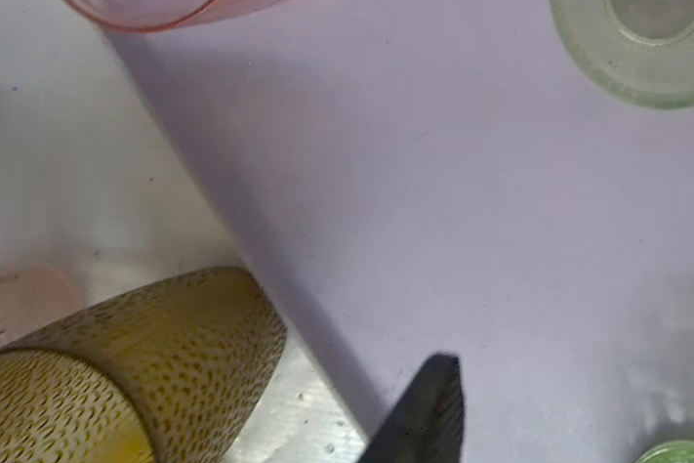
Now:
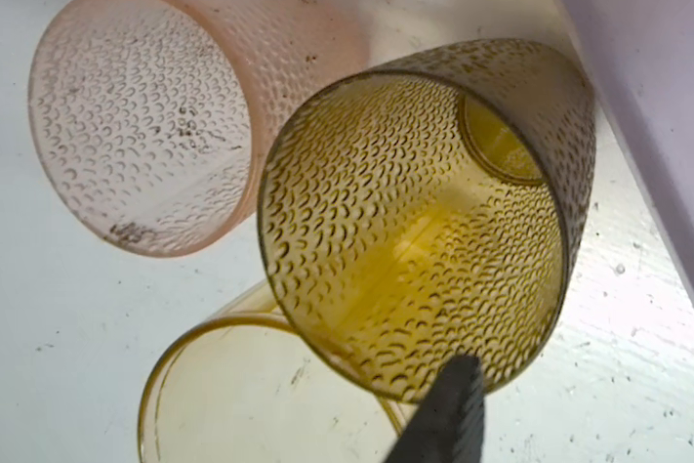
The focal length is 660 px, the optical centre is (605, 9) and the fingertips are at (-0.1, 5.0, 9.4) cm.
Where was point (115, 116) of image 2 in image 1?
out of view
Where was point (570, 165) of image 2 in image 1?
[180, 384]
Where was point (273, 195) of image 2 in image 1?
out of view
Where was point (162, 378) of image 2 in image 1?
out of view
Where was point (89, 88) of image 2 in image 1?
out of view
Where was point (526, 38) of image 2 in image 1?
[213, 266]
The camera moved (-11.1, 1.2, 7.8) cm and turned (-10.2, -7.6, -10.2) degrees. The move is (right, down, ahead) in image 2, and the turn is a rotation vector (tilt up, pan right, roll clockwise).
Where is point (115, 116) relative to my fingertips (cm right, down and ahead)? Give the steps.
In image 1: out of view, so can't triangulate
Depth: about 21.1 cm
Right of the camera: about -15.7 cm
Down from the camera: about 3.2 cm
Offset = (right, down, depth) - fingertips = (-15.7, 3.2, 21.1) - (-0.1, 5.0, 9.4) = (-15.6, -1.8, 11.7) cm
If I closed now, would that point be between the fingertips? no
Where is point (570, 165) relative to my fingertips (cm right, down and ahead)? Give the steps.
In image 1: (180, 384)
Lens distortion: small
With the camera's turn undone = (180, 384) rotated by (10.2, 7.6, 10.2) degrees = (277, 161)
Shift in x = 277 - 570 = -293 px
Pixels from centre = 277 - 605 = -328 px
Depth = (focal length * move right - pixels from centre * move ahead) / shift = (660 * (-11.1) - (-328) * 7.8) / (-293) = (-7326 - (-2558.4)) / (-293) = -4767.6 / (-293) = 16.3 cm
Right of the camera: about -0.9 cm
Down from the camera: about 3.6 cm
Offset = (right, down, depth) - fingertips = (-0.9, 3.6, 16.3) - (-0.1, 5.0, 9.4) = (-0.8, -1.4, 6.9) cm
If I closed now, would that point be between the fingertips? no
